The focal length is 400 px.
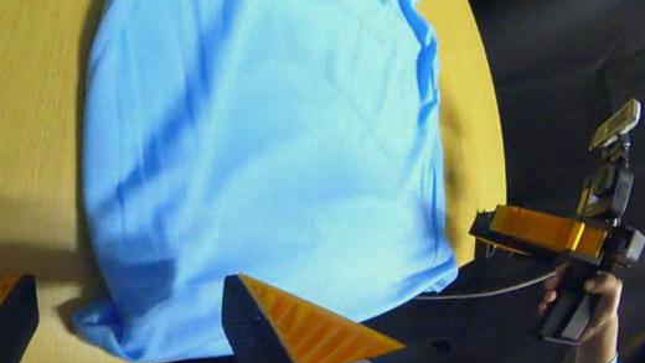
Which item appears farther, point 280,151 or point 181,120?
point 280,151

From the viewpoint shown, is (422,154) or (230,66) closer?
(230,66)

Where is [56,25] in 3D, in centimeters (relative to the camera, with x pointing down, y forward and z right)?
(-7.8, 13.1, -11.3)

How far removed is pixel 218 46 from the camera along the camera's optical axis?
0.194 meters

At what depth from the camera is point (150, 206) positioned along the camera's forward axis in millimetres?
159

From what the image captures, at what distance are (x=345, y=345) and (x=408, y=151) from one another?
0.885ft

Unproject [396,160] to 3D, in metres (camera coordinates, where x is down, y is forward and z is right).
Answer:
(-0.017, 0.335, 0.063)

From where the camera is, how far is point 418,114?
387mm

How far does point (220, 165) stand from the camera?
0.619 ft

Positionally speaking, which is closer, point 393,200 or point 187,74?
point 187,74

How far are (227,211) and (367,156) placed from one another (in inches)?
5.41

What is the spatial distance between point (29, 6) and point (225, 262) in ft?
0.550

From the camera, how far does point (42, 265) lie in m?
0.128

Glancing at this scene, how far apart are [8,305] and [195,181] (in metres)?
0.104

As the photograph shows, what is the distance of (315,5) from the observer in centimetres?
27.4

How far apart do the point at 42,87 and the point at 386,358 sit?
16.8cm

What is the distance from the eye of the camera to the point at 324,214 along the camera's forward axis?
250 millimetres

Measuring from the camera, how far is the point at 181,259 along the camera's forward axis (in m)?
0.167

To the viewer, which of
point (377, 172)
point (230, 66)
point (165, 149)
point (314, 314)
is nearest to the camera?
point (314, 314)

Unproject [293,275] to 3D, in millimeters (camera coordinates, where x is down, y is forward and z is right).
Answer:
(62, 228, -13)

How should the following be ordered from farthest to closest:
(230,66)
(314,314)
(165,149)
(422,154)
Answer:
(422,154) > (230,66) > (165,149) > (314,314)

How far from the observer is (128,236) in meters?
0.151
